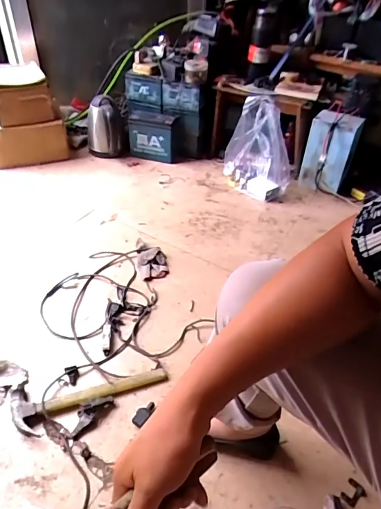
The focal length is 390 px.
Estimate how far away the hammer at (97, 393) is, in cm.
82.8
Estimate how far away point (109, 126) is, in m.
1.543
